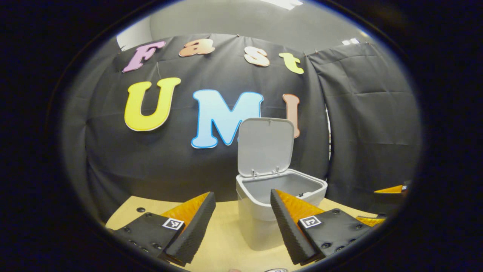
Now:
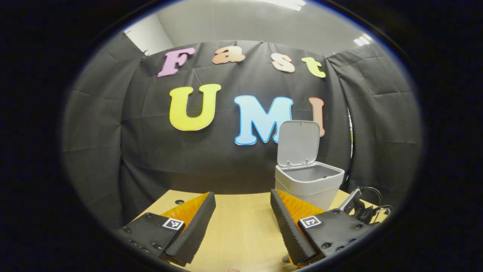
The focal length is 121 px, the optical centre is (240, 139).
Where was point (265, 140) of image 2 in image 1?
[227, 143]
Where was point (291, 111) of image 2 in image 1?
[261, 108]
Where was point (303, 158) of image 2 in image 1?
[272, 165]
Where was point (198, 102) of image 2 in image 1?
[154, 98]
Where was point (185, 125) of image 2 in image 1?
[138, 125]
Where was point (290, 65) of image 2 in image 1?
[265, 59]
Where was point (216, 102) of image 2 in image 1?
[173, 97]
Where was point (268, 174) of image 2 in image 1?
[232, 184]
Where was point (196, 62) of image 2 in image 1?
[162, 55]
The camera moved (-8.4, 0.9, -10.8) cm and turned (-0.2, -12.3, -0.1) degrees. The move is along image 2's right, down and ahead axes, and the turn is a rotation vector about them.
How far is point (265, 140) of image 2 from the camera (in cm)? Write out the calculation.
In image 1: (227, 143)
Lens distortion: small
Without the rotation = (227, 143) rotated by (0.2, 12.3, 0.1) degrees = (253, 143)
Disparity in x = 253 - 265 = -12 px
Pixels from centre = 253 - 240 = 13 px
Depth = (focal length × move right - pixels from centre × move ahead) / disparity = (121 × (-8.4) - 13 × (-10.8)) / (-12) = (-1016.4 - (-140.4)) / (-12) = -876 / (-12) = 73.0 cm
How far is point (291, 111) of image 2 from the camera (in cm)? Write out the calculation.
In image 1: (261, 108)
Lens distortion: too large to triangulate
Estimated depth ≈ 77.7 cm
